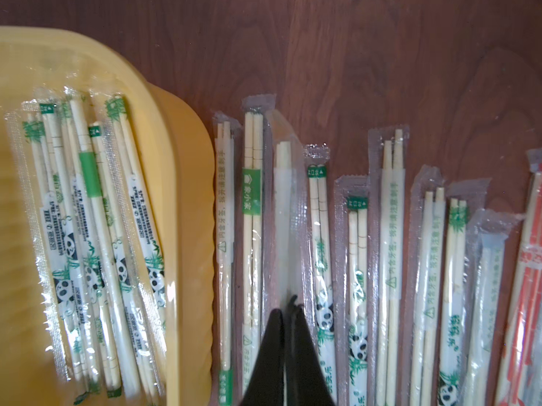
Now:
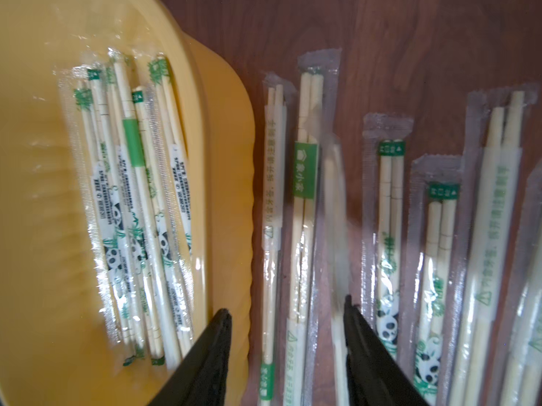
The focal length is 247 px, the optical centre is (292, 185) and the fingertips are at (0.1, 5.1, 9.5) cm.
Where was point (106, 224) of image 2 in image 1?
[57, 256]
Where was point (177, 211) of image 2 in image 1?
[135, 237]
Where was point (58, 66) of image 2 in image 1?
[6, 101]
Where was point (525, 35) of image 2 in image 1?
[399, 91]
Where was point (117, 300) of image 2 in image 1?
[68, 335]
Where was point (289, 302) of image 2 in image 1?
[243, 309]
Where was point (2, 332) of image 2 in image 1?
out of view
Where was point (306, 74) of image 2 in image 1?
[249, 113]
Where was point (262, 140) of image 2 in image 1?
[214, 168]
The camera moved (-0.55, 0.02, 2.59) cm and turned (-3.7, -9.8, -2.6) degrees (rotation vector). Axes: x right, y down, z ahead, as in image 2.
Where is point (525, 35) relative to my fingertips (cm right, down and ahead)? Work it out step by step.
Same point in image 1: (399, 91)
Lens distortion: small
With the camera's turn undone = (399, 91) rotated by (3.7, 9.8, 2.6) degrees = (463, 68)
Disparity in x = 463 - 525 = -62 px
Pixels from centre = 463 - 292 = 171 px
Depth = (focal length * move right - pixels from centre * move ahead) / disparity = (247 * (-0.55) - 171 * 2.59) / (-62) = (-135.85 - 442.89) / (-62) = -578.74 / (-62) = 9.3 cm
Right of the camera ~ 8.9 cm
Down from the camera ~ -5.3 cm
From the fingertips = (right, down, depth) - fingertips = (8.9, -5.3, 9.3) - (0.1, 5.1, 9.5) = (8.8, -10.4, -0.2) cm
Between the fingers? no
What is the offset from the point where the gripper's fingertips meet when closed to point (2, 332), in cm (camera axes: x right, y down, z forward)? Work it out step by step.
Same point in image 1: out of view, so can't triangulate
Depth by eye ~ 15.3 cm
Right of the camera ~ -18.0 cm
Down from the camera ~ 8.6 cm
From the fingertips = (right, down, depth) - fingertips = (-18.0, 8.6, 15.3) - (0.1, 5.1, 9.5) = (-18.1, 3.5, 5.8) cm
Between the fingers? no
